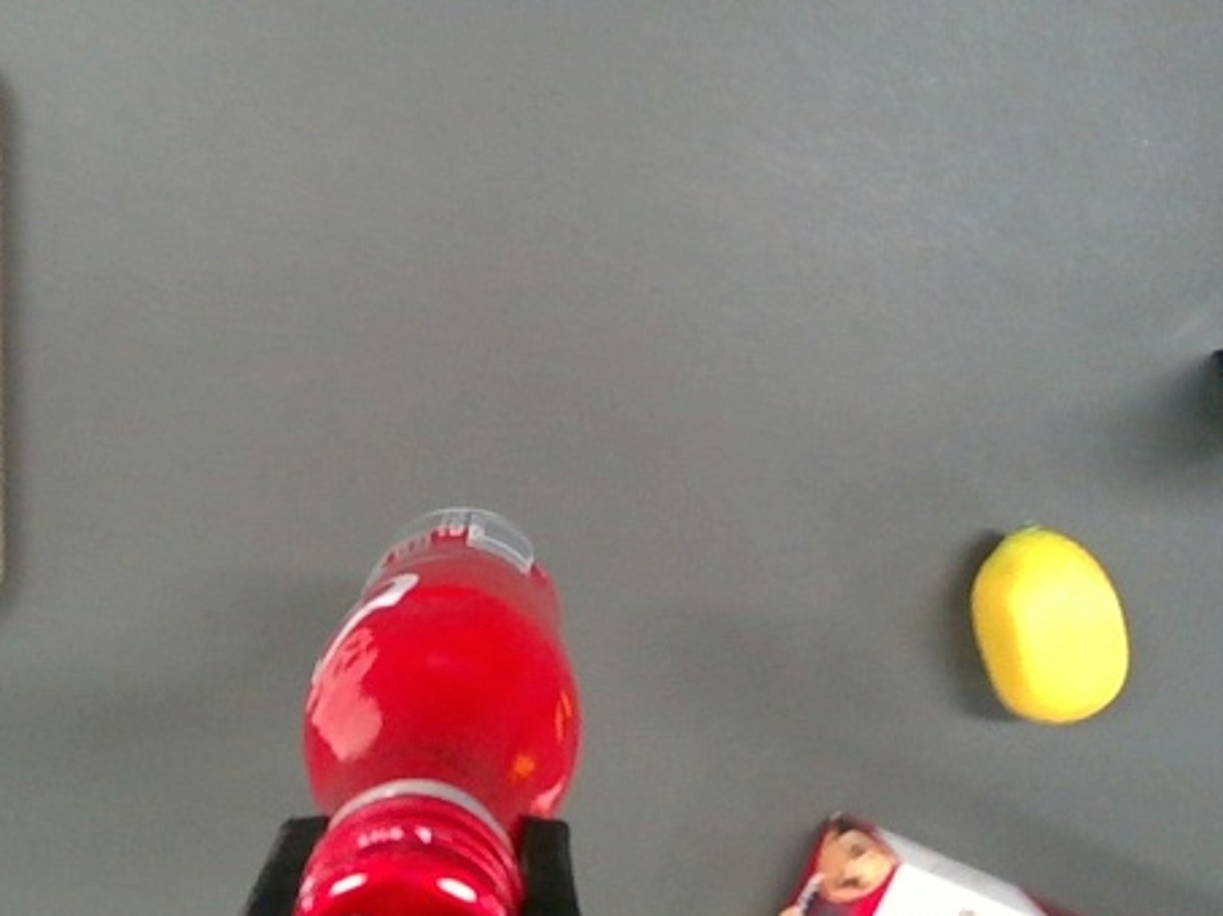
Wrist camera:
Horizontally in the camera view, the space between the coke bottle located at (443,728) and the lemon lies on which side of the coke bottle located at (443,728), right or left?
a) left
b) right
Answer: b)
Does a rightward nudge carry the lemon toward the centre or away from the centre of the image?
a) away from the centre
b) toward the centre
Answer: a)
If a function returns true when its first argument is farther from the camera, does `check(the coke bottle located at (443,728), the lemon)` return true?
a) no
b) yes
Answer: a)
